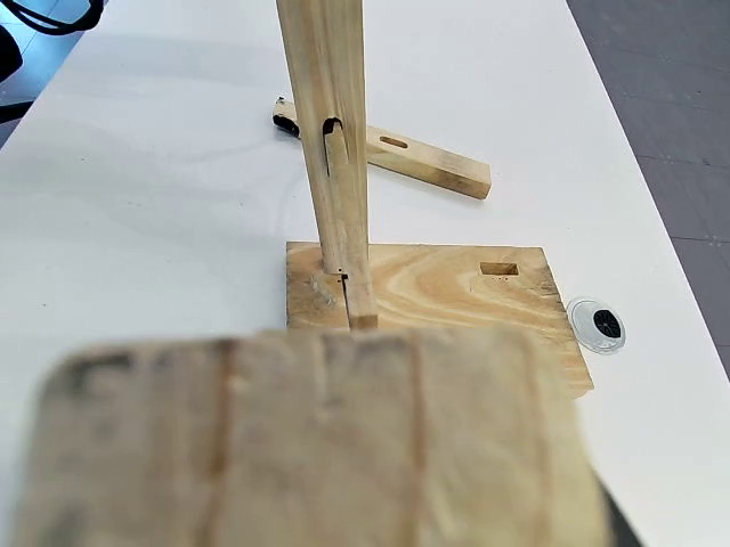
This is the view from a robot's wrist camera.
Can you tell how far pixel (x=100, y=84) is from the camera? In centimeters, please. 36.2 centimeters
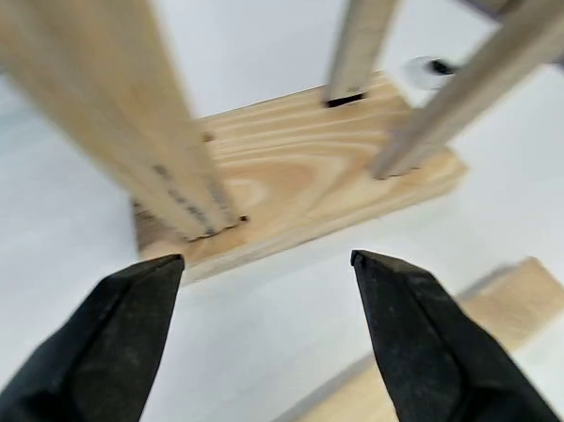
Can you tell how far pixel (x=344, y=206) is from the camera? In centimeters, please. 19.2 centimeters
